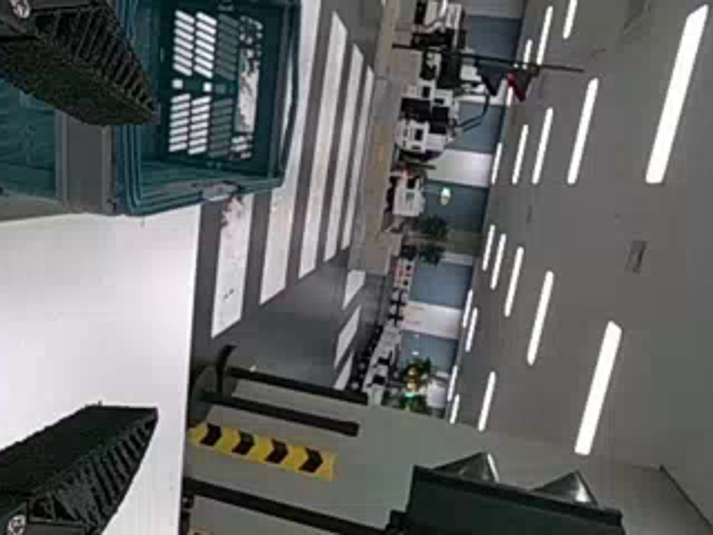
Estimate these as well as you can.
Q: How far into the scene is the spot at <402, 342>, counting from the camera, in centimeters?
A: 1300.6 centimeters
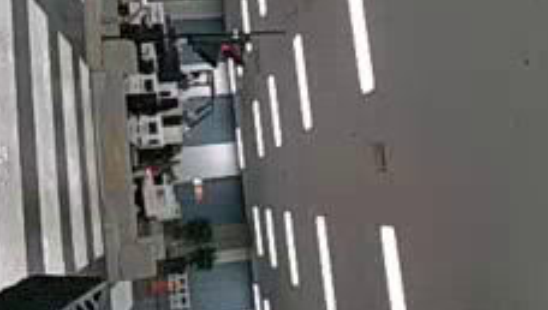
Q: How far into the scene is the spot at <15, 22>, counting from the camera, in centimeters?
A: 364.5 centimeters
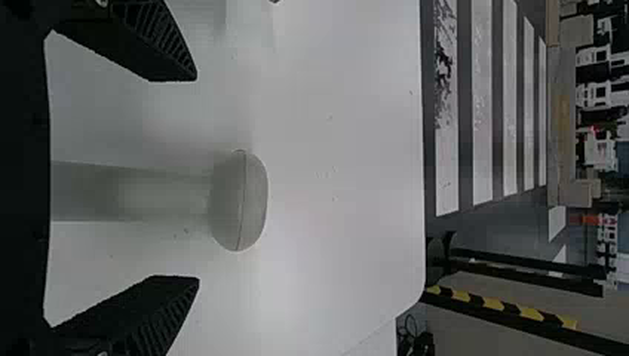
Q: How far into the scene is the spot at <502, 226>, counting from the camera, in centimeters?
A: 344.2 centimeters
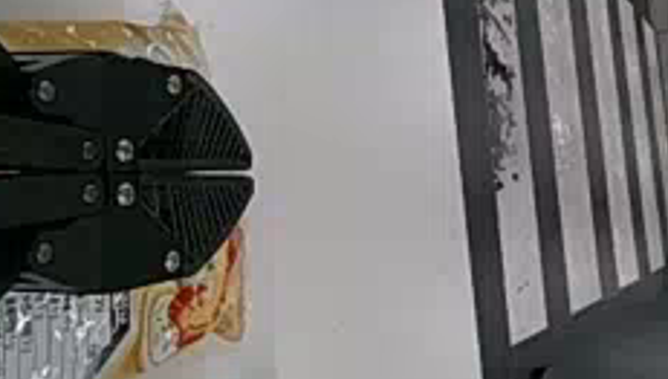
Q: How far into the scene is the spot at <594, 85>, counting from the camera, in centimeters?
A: 375.8 centimeters
